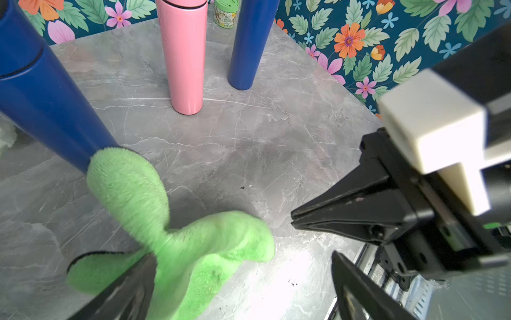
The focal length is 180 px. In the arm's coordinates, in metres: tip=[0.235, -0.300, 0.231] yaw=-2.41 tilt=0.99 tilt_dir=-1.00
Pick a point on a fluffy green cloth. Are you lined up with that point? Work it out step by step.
Fluffy green cloth: at (233, 234)
Where the gripper would land if it went straight down: (218, 264)
Error right in the image ≈ 0.011 m
Error up in the image ≈ 0.029 m
Image right, in the arm's axes = (cos(yaw), sin(yaw)) = (cos(-2.41), sin(-2.41)) = (-0.744, -0.668)
Image up, in the arm's axes = (-sin(yaw), cos(yaw)) = (0.668, -0.744)
Move = error right · image right + error up · image up = 0.011 · (-0.744, -0.668) + 0.029 · (0.668, -0.744) = (0.011, -0.029) m
Goal = tip + move = (0.235, -0.300) + (0.011, -0.029) = (0.246, -0.329) m
Length of the move = √(0.011² + (-0.029)²) = 0.031 m
Lined up (within 0.02 m)? 0.031 ≥ 0.02, so no
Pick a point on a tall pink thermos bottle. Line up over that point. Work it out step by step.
Tall pink thermos bottle: at (181, 15)
Where the gripper would land if it went straight down: (218, 264)
Error right in the image ≈ -0.076 m
Error up in the image ≈ 0.249 m
Image right, in the arm's axes = (cos(yaw), sin(yaw)) = (cos(-2.41), sin(-2.41)) = (-0.744, -0.668)
Image up, in the arm's axes = (-sin(yaw), cos(yaw)) = (0.668, -0.744)
Move = error right · image right + error up · image up = -0.076 · (-0.744, -0.668) + 0.249 · (0.668, -0.744) = (0.223, -0.134) m
Goal = tip + move = (0.235, -0.300) + (0.223, -0.134) = (0.458, -0.434) m
Length of the move = √(0.223² + (-0.134)²) = 0.260 m
Already lined up (within 0.02 m)? 0.260 ≥ 0.02, so no
